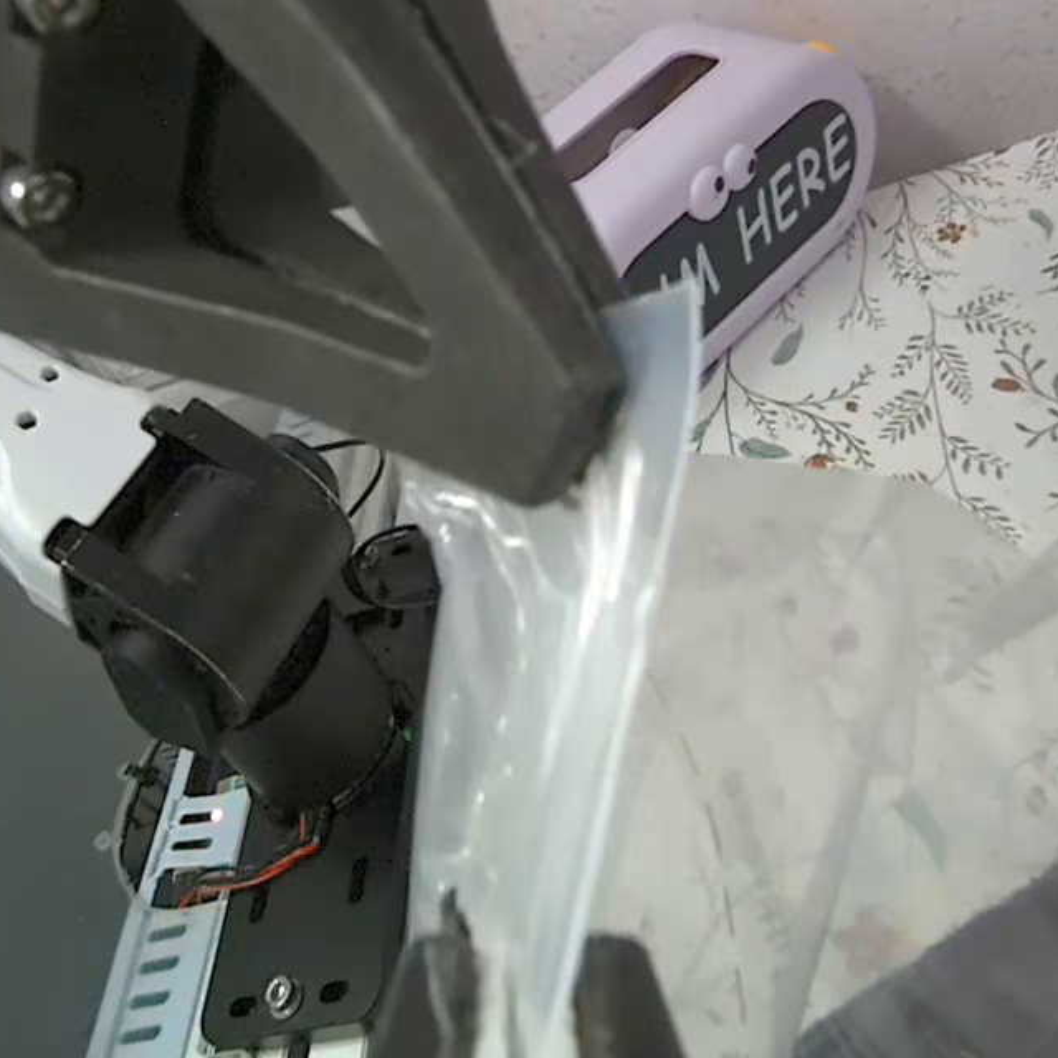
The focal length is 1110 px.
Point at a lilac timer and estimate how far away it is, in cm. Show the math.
Location: (719, 138)
Endpoints: (622, 55), (818, 261)
Span in pixels = √((818 - 622)² + (261 - 55)²) = 284 px
Physical span ≈ 13.2 cm
Distance from the camera = focal length · physical span / span in pixels = 1110 · 13.2 / 284 = 51.6 cm
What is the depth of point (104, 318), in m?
0.114
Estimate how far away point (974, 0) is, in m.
0.575
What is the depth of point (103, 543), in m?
0.328
